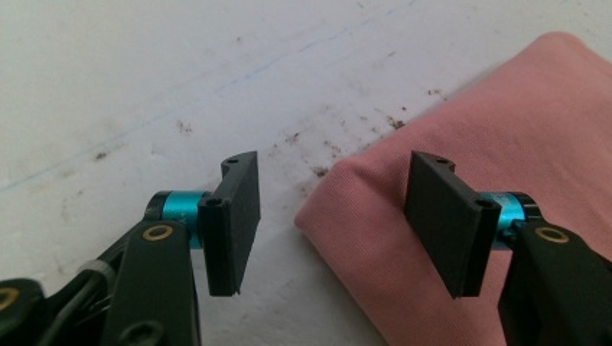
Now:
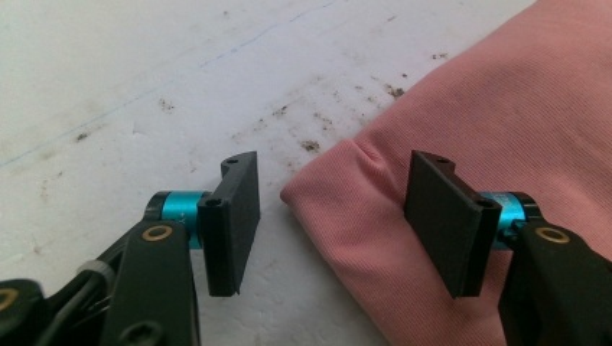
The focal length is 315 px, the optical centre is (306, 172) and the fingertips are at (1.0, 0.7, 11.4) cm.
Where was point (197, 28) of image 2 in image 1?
[211, 52]
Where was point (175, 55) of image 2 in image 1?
[191, 78]
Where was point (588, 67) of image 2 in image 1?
[569, 113]
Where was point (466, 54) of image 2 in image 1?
[459, 93]
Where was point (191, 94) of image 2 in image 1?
[208, 117]
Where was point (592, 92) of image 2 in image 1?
[574, 134]
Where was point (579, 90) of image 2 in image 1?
[564, 130]
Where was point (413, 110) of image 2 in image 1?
[415, 138]
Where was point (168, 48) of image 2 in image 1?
[184, 70]
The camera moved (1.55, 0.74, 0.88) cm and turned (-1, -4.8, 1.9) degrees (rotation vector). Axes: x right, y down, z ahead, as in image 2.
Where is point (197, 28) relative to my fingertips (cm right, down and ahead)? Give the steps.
Same point in image 1: (211, 52)
Lens distortion: small
With the camera's turn undone = (211, 52) rotated by (1, 4.8, -1.9) degrees = (235, 51)
Disparity in x = 235 - 197 = 38 px
Pixels from centre = 235 - 306 = -71 px
Depth = (focal length * move right - pixels from centre * move ahead) / disparity = (315 * 1.55 - (-71) * 0.88) / 38 = (488.25 - (-62.48)) / 38 = 550.73 / 38 = 14.5 cm
Right of the camera = (x - centre x) * depth / focal length = (197 - 306) * 14.5 / 315 = -5.0 cm
Down from the camera = (y - centre y) * depth / focal length = (28 - 172) * 14.5 / 315 = -6.6 cm
Offset = (right, down, depth) - fingertips = (-5.0, -6.6, 14.5) - (1.0, 0.7, 11.4) = (-6.0, -7.3, 3.1) cm
Would the fingertips close on that exact spot? no
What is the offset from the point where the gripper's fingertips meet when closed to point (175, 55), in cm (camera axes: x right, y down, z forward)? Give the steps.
Same point in image 1: (191, 78)
Lens distortion: small
With the camera's turn undone = (191, 78) rotated by (1, 4.8, -1.9) degrees = (217, 78)
Disparity in x = 217 - 175 = 42 px
Pixels from centre = 217 - 306 = -89 px
Depth = (focal length * move right - pixels from centre * move ahead) / disparity = (315 * 1.55 - (-89) * 0.88) / 42 = (488.25 - (-78.32)) / 42 = 566.57 / 42 = 13.5 cm
Right of the camera = (x - centre x) * depth / focal length = (175 - 306) * 13.5 / 315 = -5.6 cm
Down from the camera = (y - centre y) * depth / focal length = (55 - 172) * 13.5 / 315 = -5.0 cm
Offset = (right, down, depth) - fingertips = (-5.6, -5.0, 13.5) - (1.0, 0.7, 11.4) = (-6.6, -5.7, 2.1) cm
Would the fingertips close on that exact spot? no
